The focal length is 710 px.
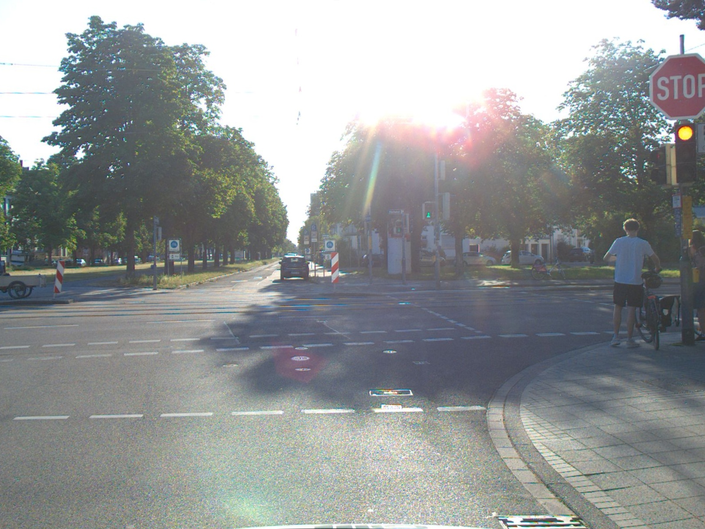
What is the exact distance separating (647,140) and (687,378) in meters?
29.7

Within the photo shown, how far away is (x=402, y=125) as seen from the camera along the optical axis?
36938 millimetres

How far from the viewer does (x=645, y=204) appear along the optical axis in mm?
38307

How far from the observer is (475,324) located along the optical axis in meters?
14.2

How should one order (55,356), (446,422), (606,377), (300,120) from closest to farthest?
(446,422), (606,377), (55,356), (300,120)

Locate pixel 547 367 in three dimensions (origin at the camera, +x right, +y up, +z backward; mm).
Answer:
(2589, -1307, -9533)

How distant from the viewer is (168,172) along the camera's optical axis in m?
36.7

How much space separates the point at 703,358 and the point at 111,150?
31.5m

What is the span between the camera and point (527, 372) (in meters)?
9.34

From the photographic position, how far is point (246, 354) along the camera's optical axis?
10.9m

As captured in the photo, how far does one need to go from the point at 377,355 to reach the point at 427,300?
374 inches

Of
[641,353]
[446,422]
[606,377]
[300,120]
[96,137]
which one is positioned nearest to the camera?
[446,422]

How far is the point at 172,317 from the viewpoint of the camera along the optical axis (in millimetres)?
16423

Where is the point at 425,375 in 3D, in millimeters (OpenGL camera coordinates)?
(922, -1341, -9033)

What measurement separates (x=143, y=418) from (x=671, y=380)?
563 cm

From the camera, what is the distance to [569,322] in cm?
1440

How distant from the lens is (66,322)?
1547cm

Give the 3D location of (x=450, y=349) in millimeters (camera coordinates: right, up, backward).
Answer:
(1541, -1273, -11204)

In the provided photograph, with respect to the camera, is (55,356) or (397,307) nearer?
(55,356)

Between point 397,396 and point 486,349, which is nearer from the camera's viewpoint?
point 397,396

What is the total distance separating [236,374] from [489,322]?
6.86 m

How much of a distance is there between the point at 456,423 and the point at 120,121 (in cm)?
3535

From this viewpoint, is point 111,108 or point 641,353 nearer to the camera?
point 641,353
